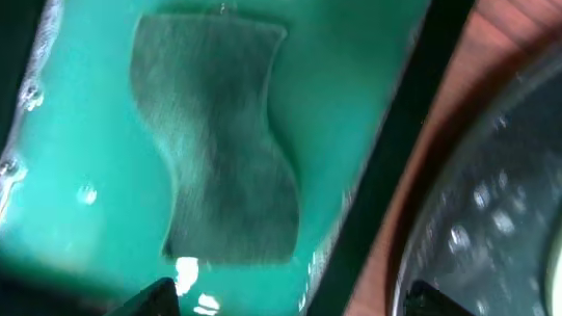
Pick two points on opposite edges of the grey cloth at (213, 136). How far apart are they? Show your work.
True span ≈ 11.0 cm
Edge pixels: (204, 14), (223, 264)
Apparent span = √((223 - 204)² + (264 - 14)²) = 251 px
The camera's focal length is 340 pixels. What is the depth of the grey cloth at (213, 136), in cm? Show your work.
Depth = focal length × true span / apparent span = 340 × 11.0 / 251 = 14.9 cm
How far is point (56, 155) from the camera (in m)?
0.163
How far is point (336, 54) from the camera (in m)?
0.168
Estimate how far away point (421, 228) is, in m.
0.187
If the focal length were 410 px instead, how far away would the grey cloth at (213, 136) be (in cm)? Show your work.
Depth = focal length × true span / apparent span = 410 × 11.0 / 251 = 18.0 cm
